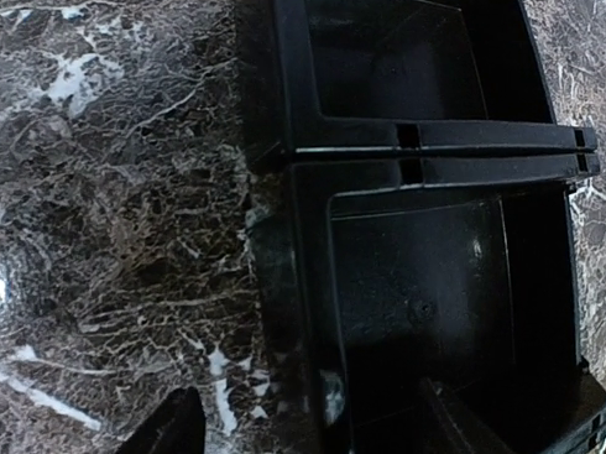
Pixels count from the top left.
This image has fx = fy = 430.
Question: If every pixel's x were replaced by width minus x, which side would the marble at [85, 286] land on, right or left? Answer in JSON.
Answer: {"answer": "right"}

Question: Would the marble have to move leftward in the picture to reach its centre? Answer in JSON.
Answer: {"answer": "no"}

Question: If you faced the camera, which of your ears, left or right, would be farther from the black three-compartment tray at [416, 269]? Answer in JSON.
Answer: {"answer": "right"}

Question: Would the test x > width / 2 evaluate to true for the black three-compartment tray at [416, 269]? Answer in JSON.
Answer: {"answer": "yes"}

